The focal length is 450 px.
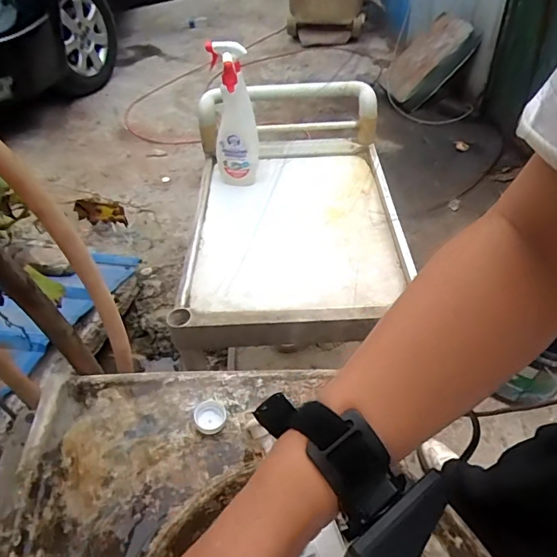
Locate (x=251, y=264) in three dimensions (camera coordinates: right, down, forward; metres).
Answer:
(-0.056, -0.028, 0.923)

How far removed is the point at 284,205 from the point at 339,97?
287 mm

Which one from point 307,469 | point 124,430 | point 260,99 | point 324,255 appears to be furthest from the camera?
point 260,99

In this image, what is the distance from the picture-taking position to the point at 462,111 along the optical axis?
2.280m

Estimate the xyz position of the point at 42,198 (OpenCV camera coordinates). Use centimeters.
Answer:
(-22.0, -7.4, 42.1)

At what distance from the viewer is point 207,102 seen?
104.7cm

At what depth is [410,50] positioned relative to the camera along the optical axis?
2231mm

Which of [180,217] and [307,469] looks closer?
[307,469]

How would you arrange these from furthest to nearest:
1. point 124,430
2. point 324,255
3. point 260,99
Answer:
point 260,99 > point 324,255 > point 124,430

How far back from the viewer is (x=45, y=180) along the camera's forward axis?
1.989m

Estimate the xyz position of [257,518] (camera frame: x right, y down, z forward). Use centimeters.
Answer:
(-1.0, 11.9, 22.4)

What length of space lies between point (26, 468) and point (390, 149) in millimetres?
2062

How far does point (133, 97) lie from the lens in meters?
2.419

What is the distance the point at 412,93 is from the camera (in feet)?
7.369

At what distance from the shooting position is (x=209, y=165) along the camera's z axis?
44.89 inches

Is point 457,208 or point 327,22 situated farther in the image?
point 327,22

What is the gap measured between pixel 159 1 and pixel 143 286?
146.3 centimetres

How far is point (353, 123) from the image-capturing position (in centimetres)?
112.1

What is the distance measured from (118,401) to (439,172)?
6.175ft

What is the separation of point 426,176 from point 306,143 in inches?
41.45

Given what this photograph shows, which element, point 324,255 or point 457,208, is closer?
point 324,255

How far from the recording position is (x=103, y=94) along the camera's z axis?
7.660 feet

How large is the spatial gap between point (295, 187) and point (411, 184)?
104.5cm
